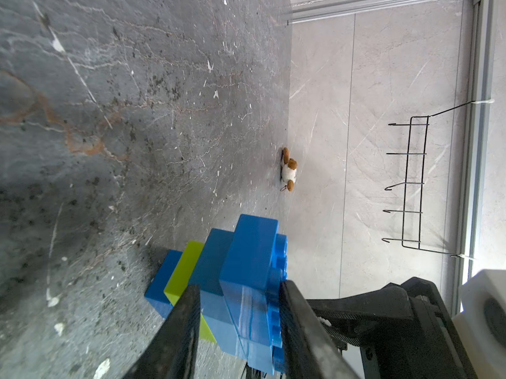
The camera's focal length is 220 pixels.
Fingertips to the blue block at (155, 295): how far?
Around 2.7 inches to the blue block at (155, 295).
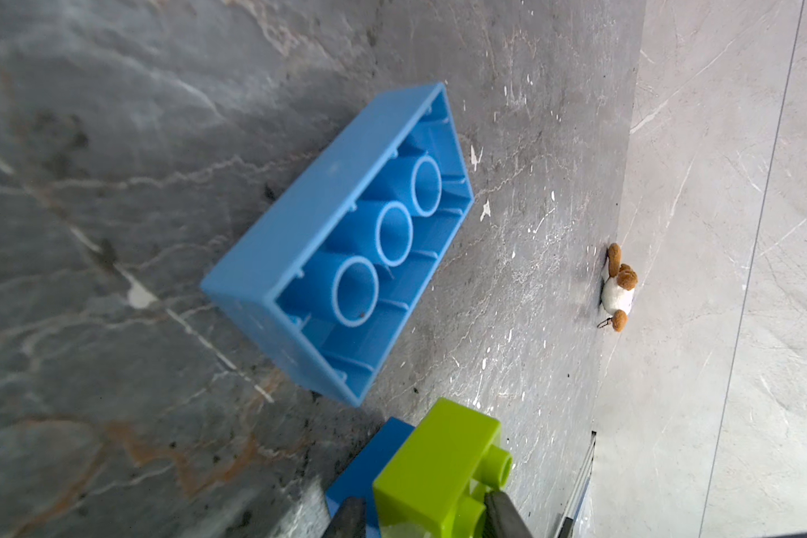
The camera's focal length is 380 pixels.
Fingertips to the lime-green brick at (448, 465): how far?
Around 0.7 inches to the lime-green brick at (448, 465).
